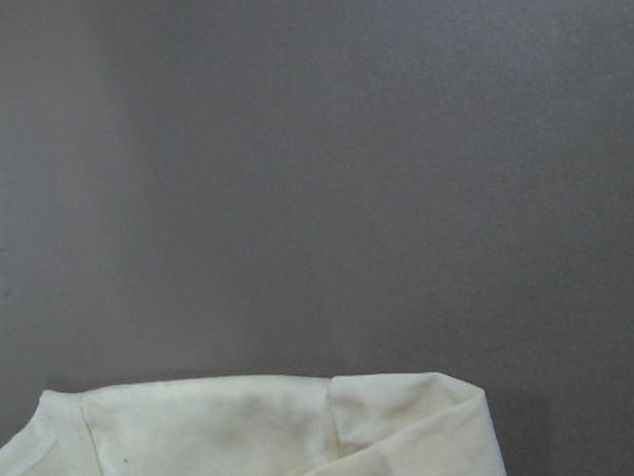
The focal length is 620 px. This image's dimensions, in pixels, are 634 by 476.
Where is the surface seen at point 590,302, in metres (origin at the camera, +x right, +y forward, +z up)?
(0.091, 0.214, -0.021)

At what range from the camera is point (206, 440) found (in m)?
0.247

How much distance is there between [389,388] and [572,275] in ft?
0.239

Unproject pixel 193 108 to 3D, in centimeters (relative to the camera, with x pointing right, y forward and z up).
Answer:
(-5.2, 26.1, 5.4)

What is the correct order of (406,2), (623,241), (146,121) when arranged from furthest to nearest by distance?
1. (146,121)
2. (406,2)
3. (623,241)

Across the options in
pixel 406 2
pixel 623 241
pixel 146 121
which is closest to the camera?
pixel 623 241

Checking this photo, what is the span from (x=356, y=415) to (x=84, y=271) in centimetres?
13.7

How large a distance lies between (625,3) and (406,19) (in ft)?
0.239

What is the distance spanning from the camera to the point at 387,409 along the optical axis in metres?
0.221

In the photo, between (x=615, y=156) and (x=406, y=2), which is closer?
(x=615, y=156)

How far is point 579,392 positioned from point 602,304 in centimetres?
3.0

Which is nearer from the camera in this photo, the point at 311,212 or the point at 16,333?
the point at 311,212

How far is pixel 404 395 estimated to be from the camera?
22.1 centimetres

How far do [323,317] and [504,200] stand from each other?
78mm

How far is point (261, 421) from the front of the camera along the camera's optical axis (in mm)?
239

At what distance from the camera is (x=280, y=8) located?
25.1 centimetres

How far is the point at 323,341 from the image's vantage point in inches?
9.42

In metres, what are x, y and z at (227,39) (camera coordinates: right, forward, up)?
(-0.037, 0.258, 0.082)

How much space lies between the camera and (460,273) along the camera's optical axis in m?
0.226

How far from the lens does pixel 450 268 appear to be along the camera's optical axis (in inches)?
8.93

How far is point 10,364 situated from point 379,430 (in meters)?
0.179

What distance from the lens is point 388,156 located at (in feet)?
0.769
